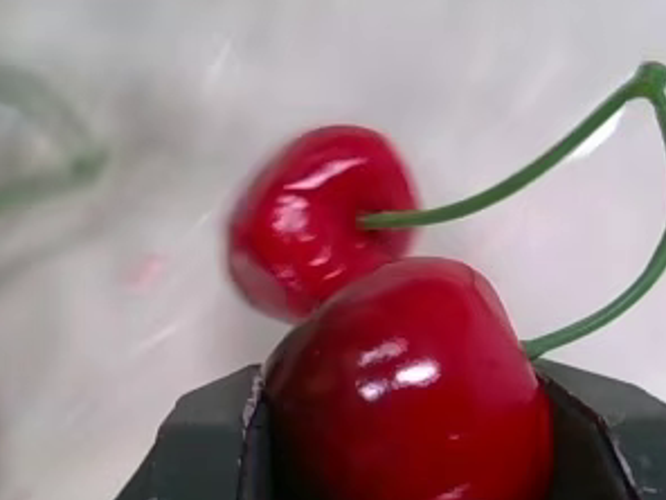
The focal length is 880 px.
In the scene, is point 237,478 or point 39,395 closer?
point 237,478

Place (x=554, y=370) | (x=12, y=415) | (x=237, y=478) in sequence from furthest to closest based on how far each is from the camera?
(x=12, y=415) → (x=554, y=370) → (x=237, y=478)

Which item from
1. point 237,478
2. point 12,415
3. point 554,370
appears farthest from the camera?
point 12,415

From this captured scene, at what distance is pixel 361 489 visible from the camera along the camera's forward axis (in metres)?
0.08

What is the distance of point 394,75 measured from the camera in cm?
19.1

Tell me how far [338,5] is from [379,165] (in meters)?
0.05

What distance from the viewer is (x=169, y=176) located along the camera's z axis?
17.3 cm

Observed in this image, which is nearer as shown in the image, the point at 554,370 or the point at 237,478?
the point at 237,478

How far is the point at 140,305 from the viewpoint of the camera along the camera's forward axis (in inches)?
6.62

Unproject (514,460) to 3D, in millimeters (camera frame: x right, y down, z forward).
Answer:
(17, 20, 82)

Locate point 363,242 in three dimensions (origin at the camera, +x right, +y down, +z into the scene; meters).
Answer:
(0.005, -0.001, 0.151)

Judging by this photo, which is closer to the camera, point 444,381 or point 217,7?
point 444,381

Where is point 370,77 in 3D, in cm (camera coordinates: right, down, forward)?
(0.8, -3.6, 18.9)

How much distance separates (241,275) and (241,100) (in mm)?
39

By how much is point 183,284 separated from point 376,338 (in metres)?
0.09

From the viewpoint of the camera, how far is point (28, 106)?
166 millimetres

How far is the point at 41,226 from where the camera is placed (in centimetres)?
16.5

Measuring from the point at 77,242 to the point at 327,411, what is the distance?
98mm

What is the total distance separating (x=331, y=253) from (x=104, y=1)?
0.07 meters

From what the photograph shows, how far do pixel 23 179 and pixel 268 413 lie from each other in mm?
96

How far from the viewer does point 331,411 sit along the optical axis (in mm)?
82

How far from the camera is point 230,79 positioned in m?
0.18

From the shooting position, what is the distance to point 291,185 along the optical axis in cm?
14.8
